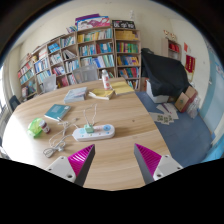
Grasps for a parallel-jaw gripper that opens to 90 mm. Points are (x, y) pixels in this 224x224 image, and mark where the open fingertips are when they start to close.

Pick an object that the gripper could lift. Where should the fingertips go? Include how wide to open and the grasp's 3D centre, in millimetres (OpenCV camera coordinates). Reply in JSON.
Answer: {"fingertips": [[58, 151], [65, 152]], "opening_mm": 47, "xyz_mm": [-269, 213, 371]}

